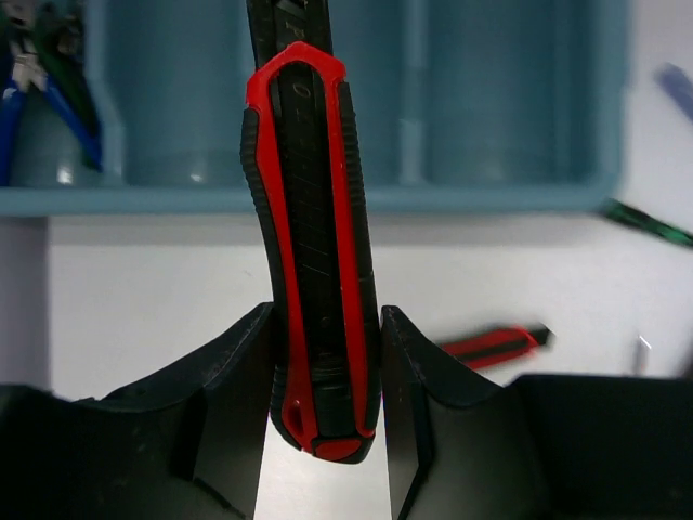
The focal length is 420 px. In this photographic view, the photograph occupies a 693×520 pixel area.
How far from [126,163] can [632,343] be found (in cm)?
44.9

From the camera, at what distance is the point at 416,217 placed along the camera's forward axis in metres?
0.373

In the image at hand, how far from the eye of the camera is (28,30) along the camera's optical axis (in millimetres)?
350

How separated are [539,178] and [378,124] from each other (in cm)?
13.9

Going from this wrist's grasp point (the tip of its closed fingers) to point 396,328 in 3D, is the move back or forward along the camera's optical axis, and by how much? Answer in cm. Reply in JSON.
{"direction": "back", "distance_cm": 3.2}

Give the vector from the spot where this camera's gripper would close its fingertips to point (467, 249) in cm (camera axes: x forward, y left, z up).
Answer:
(21.9, -11.4, 3.2)

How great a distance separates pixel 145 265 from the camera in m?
0.395

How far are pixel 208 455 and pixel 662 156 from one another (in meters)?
0.428

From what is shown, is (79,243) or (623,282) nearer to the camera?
(623,282)

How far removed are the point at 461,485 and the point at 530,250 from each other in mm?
346

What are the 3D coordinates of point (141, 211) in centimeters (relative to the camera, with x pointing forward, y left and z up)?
(30.4, 14.5, 4.0)

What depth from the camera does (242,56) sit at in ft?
1.190

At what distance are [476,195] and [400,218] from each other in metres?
0.101

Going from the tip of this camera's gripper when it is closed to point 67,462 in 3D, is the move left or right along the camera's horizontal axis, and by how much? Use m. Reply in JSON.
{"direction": "left", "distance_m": 0.021}

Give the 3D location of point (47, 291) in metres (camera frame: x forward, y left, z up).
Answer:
(0.407, 0.287, -0.025)

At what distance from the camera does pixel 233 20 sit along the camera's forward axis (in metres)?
0.363

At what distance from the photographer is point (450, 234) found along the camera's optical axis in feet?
1.213

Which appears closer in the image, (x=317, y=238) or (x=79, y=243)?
(x=317, y=238)

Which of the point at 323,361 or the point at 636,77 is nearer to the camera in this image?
the point at 323,361

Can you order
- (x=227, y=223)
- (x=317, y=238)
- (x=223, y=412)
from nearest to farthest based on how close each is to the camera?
1. (x=223, y=412)
2. (x=317, y=238)
3. (x=227, y=223)

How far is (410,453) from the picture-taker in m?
0.071

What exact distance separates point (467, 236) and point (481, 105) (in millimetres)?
109

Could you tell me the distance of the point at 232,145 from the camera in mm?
368

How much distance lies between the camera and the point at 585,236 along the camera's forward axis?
1.179ft

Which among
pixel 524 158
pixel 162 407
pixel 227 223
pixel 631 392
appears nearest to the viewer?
pixel 631 392

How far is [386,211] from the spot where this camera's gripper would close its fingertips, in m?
0.156

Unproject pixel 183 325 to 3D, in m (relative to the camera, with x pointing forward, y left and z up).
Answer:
(0.390, 0.147, -0.054)
